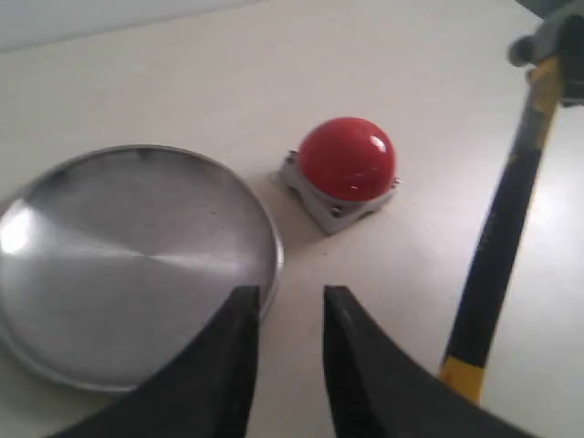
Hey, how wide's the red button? 83 millimeters
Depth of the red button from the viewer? 371 millimeters
